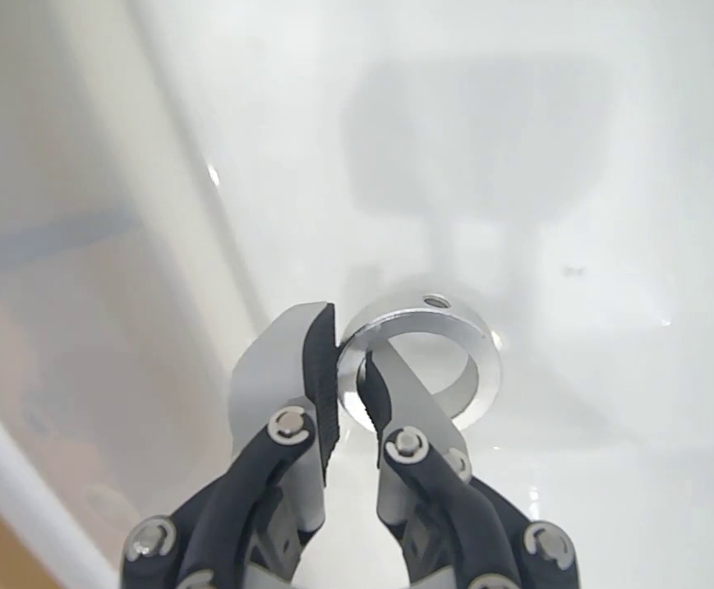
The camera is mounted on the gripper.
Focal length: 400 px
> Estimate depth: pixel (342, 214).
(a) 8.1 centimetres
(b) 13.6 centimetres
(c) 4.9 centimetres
(b) 13.6 centimetres
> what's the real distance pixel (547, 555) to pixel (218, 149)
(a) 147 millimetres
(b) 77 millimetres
(a) 147 millimetres
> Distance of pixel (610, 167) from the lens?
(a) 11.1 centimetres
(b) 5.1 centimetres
(a) 11.1 centimetres
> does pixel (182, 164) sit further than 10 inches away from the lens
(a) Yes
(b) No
(b) No
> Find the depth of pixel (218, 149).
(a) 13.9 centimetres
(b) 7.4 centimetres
(a) 13.9 centimetres
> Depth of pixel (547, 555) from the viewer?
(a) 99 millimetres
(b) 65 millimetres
(b) 65 millimetres
